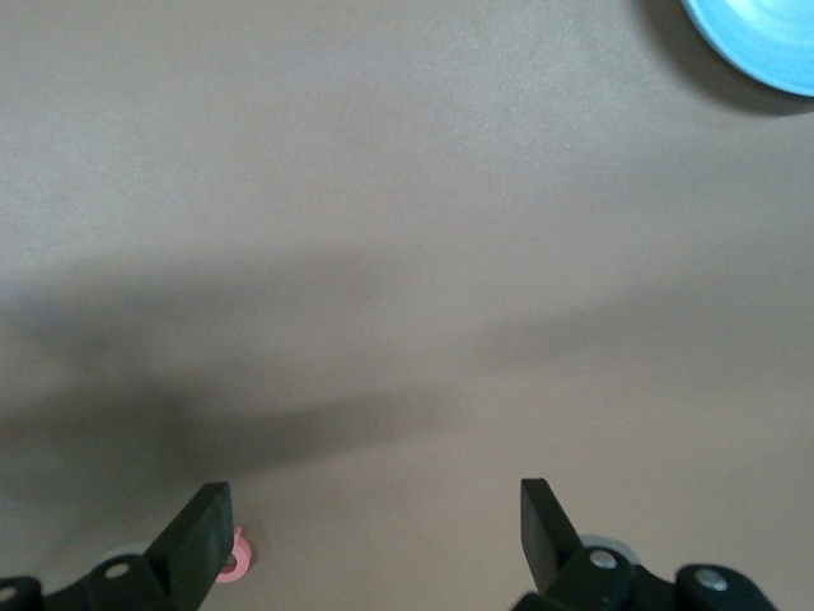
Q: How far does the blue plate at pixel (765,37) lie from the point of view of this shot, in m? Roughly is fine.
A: ~0.25 metres
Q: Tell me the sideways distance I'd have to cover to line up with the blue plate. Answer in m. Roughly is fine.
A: 0.19 metres to the right
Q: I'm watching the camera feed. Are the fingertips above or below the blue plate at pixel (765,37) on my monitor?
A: below
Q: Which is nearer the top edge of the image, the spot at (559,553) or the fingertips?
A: the fingertips
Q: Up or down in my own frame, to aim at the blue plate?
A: up
